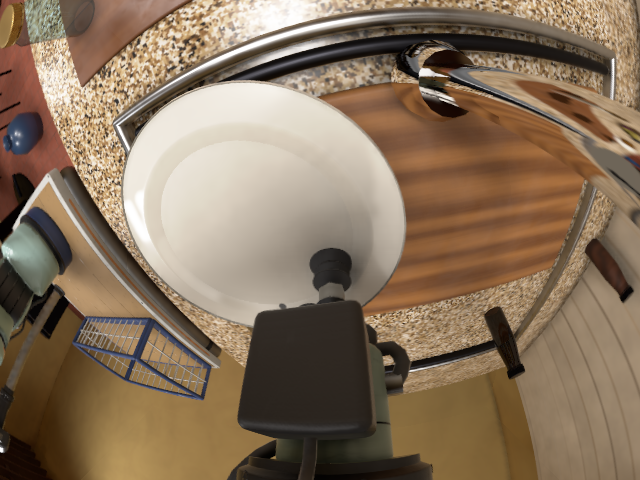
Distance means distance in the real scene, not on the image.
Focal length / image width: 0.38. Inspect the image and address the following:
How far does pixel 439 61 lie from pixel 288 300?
21.3cm

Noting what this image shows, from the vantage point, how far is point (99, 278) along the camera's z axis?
1.306 feet

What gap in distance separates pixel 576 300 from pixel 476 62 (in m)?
0.75

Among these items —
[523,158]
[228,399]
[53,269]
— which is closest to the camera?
[523,158]

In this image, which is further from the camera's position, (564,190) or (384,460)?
(564,190)

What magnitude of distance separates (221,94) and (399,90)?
0.17m

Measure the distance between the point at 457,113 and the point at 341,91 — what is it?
0.11 m

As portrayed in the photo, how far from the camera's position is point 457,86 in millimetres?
120

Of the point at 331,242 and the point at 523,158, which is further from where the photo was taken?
the point at 523,158

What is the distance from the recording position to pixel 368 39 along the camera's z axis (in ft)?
0.57

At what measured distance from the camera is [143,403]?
168.4cm

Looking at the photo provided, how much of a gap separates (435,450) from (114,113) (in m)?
2.02

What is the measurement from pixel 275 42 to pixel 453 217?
0.29 meters

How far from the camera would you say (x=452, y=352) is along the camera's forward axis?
2.055 ft

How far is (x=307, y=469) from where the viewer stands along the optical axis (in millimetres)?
38

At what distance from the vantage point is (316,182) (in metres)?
0.10

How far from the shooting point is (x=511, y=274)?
1.222 ft

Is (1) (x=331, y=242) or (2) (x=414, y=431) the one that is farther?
(2) (x=414, y=431)

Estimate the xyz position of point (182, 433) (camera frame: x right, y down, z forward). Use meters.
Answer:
(-1.199, 1.688, 1.436)

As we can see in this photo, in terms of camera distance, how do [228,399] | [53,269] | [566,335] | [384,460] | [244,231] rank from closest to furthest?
[384,460], [244,231], [53,269], [566,335], [228,399]

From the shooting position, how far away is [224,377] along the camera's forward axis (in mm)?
1854

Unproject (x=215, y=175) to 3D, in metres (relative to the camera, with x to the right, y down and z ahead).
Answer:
(-0.048, -0.030, 0.104)

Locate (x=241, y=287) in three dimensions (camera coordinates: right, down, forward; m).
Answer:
(-0.051, 0.031, 0.152)
